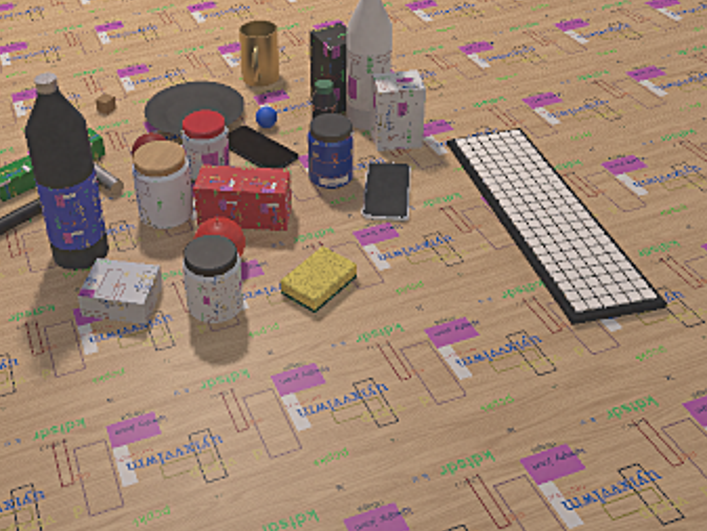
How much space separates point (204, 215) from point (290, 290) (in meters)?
0.213

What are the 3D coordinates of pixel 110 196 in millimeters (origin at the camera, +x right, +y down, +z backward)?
(-401, -111, -1480)

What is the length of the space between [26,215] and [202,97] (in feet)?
1.480

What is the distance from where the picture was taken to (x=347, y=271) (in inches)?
52.02

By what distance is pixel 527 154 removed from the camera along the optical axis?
1.558m

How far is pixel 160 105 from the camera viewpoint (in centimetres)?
167.2

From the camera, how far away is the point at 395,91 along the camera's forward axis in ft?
4.960

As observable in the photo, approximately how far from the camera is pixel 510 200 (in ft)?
4.816

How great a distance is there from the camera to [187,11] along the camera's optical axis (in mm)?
1990

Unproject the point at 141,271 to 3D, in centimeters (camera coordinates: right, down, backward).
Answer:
(-30.0, 1.2, -128.6)

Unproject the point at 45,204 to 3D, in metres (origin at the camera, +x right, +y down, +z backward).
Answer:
(-0.442, -0.083, -1.270)

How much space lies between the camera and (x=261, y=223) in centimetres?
141.5

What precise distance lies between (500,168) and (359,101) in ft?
0.866

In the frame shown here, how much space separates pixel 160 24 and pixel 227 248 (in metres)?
0.909

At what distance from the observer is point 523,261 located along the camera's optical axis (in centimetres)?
138.7

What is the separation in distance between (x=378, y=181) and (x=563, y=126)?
1.188 feet

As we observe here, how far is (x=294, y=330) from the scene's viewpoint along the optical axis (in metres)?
1.269
